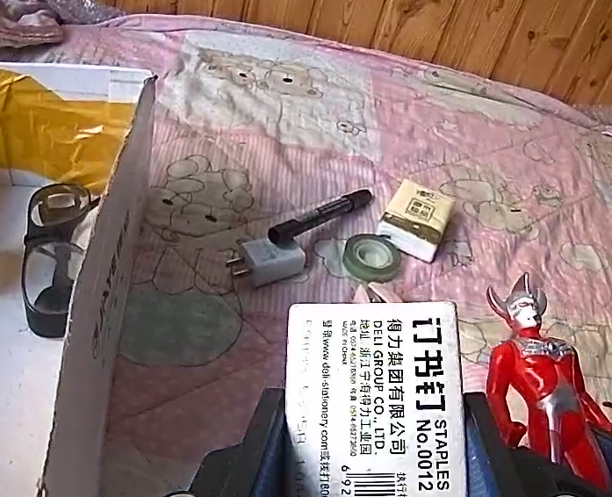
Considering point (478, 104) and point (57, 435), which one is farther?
point (478, 104)

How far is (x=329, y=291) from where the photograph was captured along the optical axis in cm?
41.6

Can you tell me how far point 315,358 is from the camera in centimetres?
11.3

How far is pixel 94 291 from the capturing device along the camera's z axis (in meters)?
0.25

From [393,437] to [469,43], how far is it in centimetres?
71.6

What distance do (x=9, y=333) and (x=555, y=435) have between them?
1.101 ft

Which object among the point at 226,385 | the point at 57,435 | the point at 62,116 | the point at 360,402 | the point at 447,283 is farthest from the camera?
the point at 447,283

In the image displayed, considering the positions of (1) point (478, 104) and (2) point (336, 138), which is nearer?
(2) point (336, 138)

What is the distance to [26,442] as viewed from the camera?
28.1 cm

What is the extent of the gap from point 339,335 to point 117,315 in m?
0.24

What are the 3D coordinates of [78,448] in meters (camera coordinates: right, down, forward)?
(-0.104, 0.087, 0.215)

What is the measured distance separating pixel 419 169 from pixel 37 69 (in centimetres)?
38.6

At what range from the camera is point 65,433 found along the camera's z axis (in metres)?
0.19

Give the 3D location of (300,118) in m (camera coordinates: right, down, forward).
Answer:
(-0.007, -0.143, 0.583)

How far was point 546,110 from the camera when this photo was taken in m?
0.75

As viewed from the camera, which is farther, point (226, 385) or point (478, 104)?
point (478, 104)

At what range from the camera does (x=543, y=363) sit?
0.500ft

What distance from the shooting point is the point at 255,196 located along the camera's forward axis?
474 millimetres

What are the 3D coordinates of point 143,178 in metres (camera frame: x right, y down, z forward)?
(-0.120, -0.051, 0.382)

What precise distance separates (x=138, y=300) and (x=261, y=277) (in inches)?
3.65

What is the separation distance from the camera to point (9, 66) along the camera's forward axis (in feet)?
1.13

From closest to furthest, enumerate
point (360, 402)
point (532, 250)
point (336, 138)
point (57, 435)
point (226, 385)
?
point (360, 402) → point (57, 435) → point (226, 385) → point (532, 250) → point (336, 138)

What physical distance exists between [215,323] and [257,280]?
4.8 centimetres
